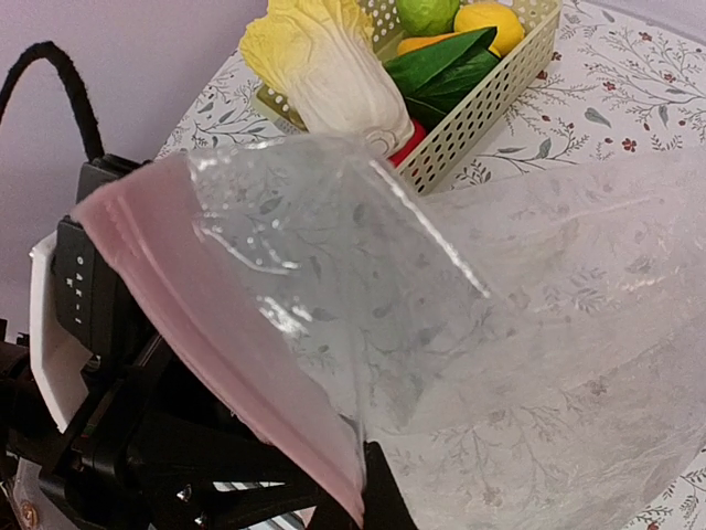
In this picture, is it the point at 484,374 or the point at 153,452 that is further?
the point at 484,374

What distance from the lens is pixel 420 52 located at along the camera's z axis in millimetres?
297

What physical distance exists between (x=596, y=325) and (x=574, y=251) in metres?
0.07

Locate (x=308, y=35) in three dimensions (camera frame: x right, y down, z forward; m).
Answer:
(-0.038, -0.184, 0.266)

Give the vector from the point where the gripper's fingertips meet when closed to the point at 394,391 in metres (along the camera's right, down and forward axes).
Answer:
(0.031, 0.051, 0.198)

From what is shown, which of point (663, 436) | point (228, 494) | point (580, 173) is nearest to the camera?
point (228, 494)

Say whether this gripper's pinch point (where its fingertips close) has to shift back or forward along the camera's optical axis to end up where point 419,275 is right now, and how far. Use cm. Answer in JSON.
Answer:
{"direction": "forward", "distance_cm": 20.0}

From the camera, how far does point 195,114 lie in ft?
1.77

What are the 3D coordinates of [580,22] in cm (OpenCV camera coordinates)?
(29.0, -30.8, 35.3)

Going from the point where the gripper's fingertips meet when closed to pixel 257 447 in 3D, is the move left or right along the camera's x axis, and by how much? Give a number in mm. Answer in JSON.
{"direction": "left", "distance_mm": 34}

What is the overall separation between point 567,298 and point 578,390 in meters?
0.08

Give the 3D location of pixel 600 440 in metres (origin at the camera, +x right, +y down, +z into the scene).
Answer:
(0.199, 0.142, 0.236)

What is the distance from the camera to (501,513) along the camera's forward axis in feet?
0.80

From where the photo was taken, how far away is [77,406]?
0.10 meters

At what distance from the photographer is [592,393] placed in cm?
25.0

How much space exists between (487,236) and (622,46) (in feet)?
1.04

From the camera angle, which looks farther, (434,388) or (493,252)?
(493,252)

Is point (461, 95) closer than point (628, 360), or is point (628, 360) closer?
point (628, 360)

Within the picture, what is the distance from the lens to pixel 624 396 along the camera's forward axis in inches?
9.40

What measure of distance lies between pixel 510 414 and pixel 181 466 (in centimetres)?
25.6

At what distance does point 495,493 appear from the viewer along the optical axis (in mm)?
253

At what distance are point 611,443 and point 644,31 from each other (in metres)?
0.48

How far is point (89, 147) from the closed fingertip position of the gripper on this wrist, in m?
0.12

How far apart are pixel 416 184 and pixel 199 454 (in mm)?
271

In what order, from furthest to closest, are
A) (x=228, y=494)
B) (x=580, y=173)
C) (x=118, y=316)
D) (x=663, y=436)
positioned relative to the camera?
(x=580, y=173), (x=663, y=436), (x=228, y=494), (x=118, y=316)

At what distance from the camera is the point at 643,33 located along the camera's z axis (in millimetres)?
318

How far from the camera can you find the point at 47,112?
394mm
